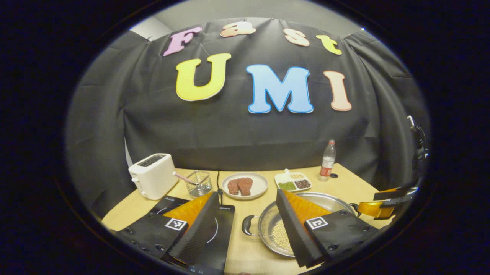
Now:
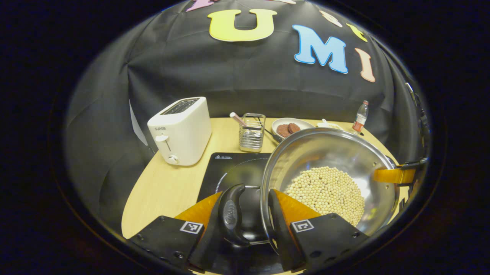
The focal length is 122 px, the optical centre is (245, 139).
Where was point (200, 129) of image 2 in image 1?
[162, 178]
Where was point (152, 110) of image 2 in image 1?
[140, 154]
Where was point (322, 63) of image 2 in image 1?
[279, 108]
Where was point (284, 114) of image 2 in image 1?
[243, 167]
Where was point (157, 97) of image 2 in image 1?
[144, 143]
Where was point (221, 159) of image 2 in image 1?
[167, 200]
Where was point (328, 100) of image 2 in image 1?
[290, 148]
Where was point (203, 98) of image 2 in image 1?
[169, 155]
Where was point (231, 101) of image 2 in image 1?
[196, 156]
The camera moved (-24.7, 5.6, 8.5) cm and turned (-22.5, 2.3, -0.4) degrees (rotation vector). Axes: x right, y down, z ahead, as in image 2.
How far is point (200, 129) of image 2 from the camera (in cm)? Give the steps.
In image 1: (162, 178)
Lens distortion: too large to triangulate
Depth by eye ≈ 37.7 cm
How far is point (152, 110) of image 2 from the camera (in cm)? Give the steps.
In image 1: (140, 154)
Lens distortion: too large to triangulate
Depth by eye ≈ 56.6 cm
